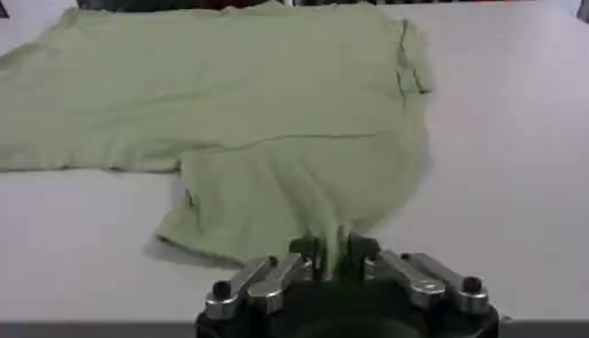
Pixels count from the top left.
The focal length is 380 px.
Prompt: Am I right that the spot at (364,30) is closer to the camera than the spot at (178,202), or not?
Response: no

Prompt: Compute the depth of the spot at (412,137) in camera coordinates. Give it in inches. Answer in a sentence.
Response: Judging by eye, the spot at (412,137) is 12.7 inches from the camera.

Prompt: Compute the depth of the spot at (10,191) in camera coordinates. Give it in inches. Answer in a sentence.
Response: The spot at (10,191) lies at roughly 12.4 inches from the camera.

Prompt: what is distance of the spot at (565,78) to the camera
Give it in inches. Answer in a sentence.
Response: Judging by eye, the spot at (565,78) is 15.3 inches from the camera.

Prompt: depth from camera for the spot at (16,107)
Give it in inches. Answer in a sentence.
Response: The range from the camera to the spot at (16,107) is 17.0 inches.

